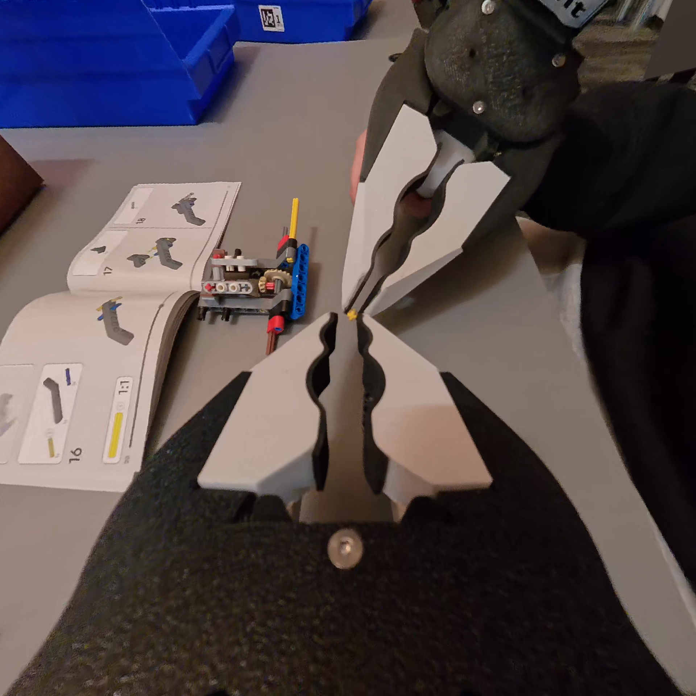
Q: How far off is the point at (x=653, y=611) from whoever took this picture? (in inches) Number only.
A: 4.8
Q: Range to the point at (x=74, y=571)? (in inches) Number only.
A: 5.4
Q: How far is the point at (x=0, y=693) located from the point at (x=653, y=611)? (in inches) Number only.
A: 10.6
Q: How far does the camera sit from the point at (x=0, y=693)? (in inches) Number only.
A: 4.6
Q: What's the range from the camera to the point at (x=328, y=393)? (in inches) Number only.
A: 6.9
